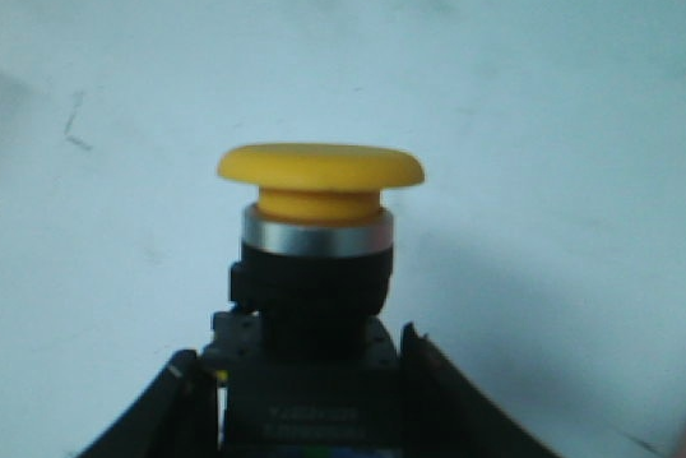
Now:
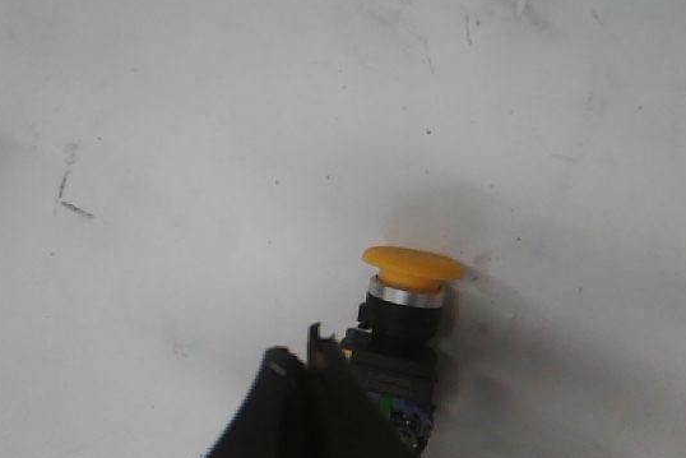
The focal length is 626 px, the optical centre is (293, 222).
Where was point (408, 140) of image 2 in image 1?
[340, 97]
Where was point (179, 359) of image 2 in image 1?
[149, 265]
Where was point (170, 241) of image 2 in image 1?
[150, 171]
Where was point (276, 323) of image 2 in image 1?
[228, 238]
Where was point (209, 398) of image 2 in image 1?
[171, 298]
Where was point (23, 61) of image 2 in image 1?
[47, 27]
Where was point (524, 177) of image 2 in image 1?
[427, 128]
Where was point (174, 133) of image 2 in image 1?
[159, 85]
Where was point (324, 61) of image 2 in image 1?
[279, 34]
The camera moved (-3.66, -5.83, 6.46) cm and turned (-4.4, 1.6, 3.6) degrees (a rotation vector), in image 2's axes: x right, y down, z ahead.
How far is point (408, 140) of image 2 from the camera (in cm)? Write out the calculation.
Match in image 1: (340, 97)
Lens distortion: small
With the camera's turn undone = (340, 97) rotated by (4.4, -1.6, -3.6) degrees = (314, 44)
Disparity in y = 44 - 140 = -96 px
Pixels from centre = 44 - 222 = -178 px
Depth = (focal length · move down - pixels from centre · move ahead) / disparity = (626 · (-5.83) - (-178) · 6.46) / (-96) = (-3649.58 - (-1149.88)) / (-96) = -2499.7 / (-96) = 26.0 cm
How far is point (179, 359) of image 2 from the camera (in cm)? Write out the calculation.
Match in image 1: (149, 265)
Lens distortion: small
With the camera's turn undone = (149, 265) rotated by (4.4, -1.6, -3.6) degrees = (132, 227)
Disparity in y = 227 - 359 = -132 px
Pixels from centre = 227 - 222 = 5 px
Depth = (focal length · move down - pixels from centre · move ahead) / disparity = (626 · (-5.83) - 5 · 6.46) / (-132) = (-3649.58 - 32.3) / (-132) = -3681.88 / (-132) = 27.9 cm
